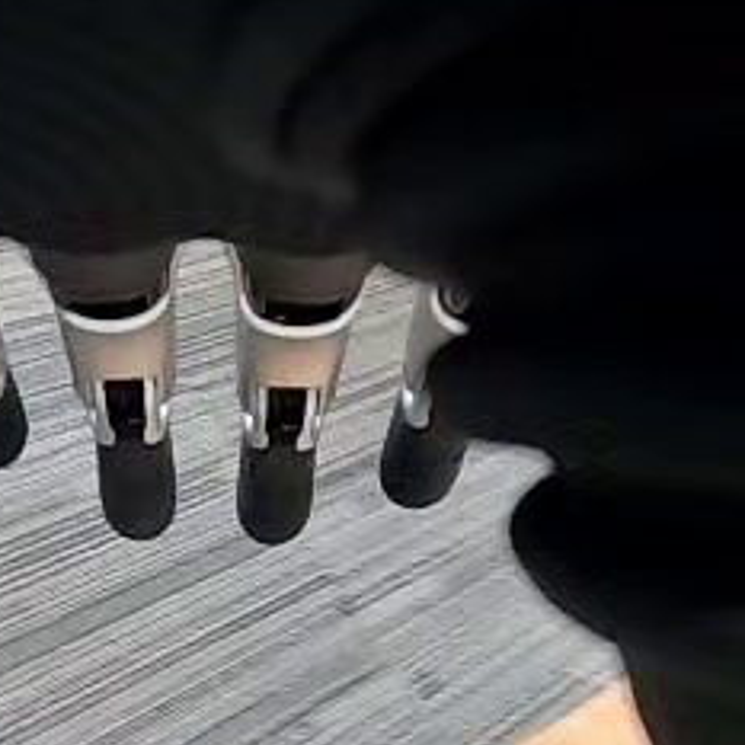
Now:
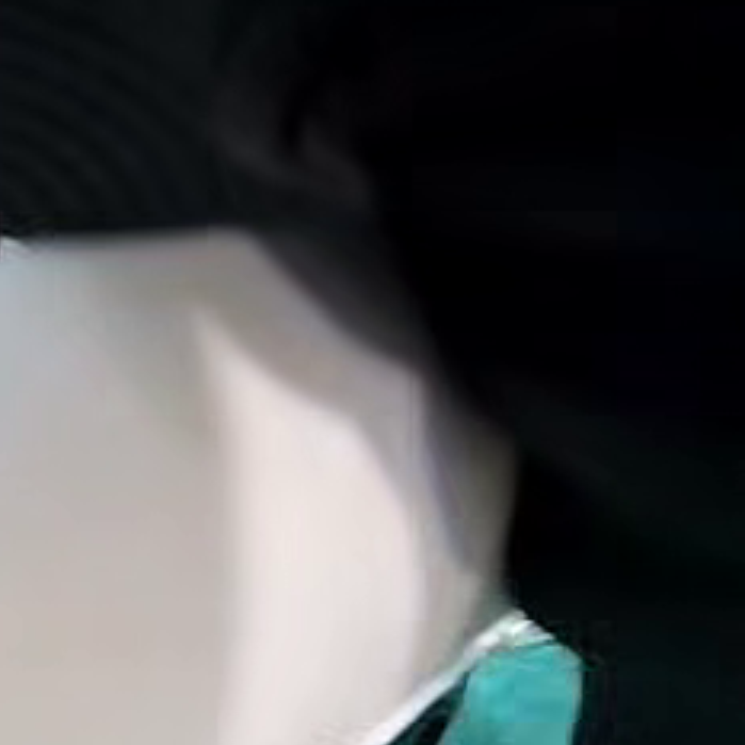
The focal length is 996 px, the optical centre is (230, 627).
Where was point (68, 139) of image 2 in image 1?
on the gripper
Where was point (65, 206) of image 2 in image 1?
on the gripper
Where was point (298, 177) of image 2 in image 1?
on the gripper
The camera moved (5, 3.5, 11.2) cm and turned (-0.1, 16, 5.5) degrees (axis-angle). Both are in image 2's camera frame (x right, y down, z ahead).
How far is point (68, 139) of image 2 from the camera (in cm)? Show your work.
In image 1: it moves with the camera, so can't triangulate
Estimated depth ≈ 7.1 cm
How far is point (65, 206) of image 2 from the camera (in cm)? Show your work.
In image 1: it moves with the camera, so can't triangulate
Estimated depth ≈ 7.6 cm
